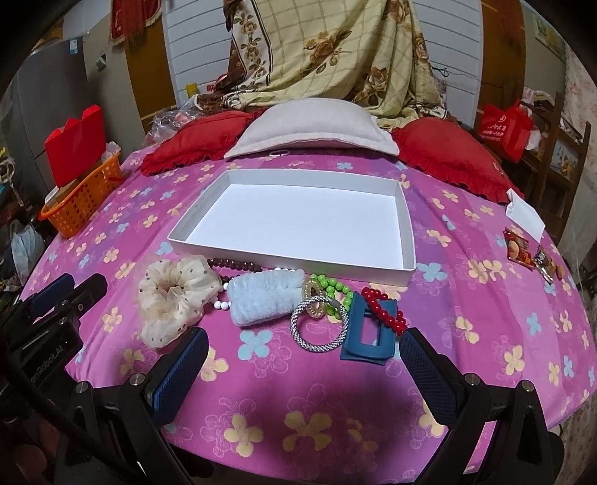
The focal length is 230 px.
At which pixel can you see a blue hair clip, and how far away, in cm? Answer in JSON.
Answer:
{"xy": [369, 334], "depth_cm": 22.3}

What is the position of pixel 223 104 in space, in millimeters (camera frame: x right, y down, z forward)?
(-339, -704, 788)

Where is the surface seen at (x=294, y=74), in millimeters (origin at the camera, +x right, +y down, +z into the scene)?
(-27, -851, 766)

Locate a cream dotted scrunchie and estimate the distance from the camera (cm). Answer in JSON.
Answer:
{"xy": [174, 297], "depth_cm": 23.1}

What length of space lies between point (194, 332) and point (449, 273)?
0.289m

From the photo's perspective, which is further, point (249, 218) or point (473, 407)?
point (249, 218)

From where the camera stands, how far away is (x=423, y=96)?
0.736m

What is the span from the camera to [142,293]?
233 millimetres

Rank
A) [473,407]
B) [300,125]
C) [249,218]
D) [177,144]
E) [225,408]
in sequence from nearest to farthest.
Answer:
[473,407], [225,408], [249,218], [300,125], [177,144]

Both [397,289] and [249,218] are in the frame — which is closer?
[397,289]

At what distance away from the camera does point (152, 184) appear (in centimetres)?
51.2

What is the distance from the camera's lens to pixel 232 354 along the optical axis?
0.217 m

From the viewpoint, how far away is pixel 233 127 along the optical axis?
544 mm

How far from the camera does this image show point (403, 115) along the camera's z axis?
85.0 centimetres

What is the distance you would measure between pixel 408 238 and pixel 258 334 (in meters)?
0.221

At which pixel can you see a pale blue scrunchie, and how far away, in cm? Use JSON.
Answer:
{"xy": [261, 297], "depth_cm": 21.5}

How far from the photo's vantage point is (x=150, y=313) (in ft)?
0.726

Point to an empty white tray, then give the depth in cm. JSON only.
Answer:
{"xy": [291, 257], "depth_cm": 26.0}

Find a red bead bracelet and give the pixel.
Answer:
[383, 314]

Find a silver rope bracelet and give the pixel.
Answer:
(318,329)

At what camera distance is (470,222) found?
1.091 ft

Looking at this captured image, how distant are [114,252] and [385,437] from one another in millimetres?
507

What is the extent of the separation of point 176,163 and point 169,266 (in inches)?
18.21
